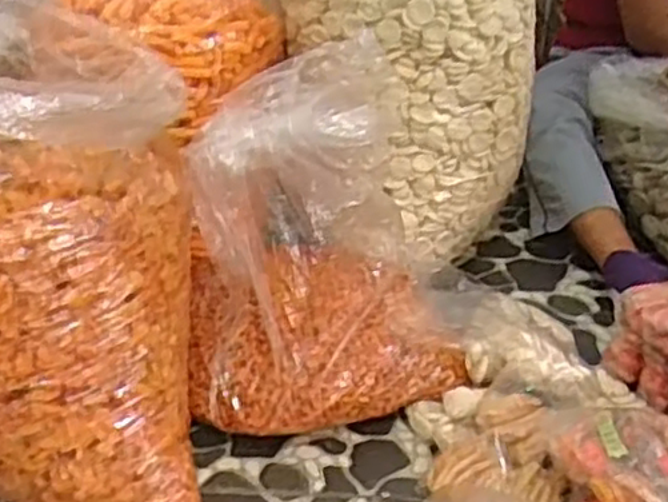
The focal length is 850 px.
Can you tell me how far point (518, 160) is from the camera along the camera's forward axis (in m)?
1.255

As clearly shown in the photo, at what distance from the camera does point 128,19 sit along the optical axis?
1.079m

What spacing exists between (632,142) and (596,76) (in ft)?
0.428

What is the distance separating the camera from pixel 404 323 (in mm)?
1070

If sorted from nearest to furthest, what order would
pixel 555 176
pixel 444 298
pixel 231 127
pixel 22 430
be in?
pixel 22 430
pixel 231 127
pixel 444 298
pixel 555 176

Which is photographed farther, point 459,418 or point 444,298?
point 444,298

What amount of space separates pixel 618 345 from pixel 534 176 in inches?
16.48

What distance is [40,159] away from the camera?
83.1 cm

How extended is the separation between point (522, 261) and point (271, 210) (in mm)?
535

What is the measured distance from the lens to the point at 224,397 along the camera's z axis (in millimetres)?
1018

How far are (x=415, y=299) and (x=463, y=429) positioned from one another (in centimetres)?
18.5

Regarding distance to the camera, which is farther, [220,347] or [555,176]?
[555,176]

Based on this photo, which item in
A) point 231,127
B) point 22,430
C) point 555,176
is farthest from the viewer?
point 555,176

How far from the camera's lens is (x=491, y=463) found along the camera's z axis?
0.936 m

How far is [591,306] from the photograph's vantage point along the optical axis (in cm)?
125.8

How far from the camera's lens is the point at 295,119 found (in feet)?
3.169

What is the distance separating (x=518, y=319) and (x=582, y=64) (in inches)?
22.07

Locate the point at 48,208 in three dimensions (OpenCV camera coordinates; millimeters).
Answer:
(-278, -41, 822)

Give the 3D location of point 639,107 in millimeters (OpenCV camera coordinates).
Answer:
(473, -222, 1330)

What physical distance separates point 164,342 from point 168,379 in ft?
0.146

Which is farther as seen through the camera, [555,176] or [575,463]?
[555,176]

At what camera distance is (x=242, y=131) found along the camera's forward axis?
97.3 centimetres

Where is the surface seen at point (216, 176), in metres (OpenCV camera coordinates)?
(-0.138, -0.087, 0.995)
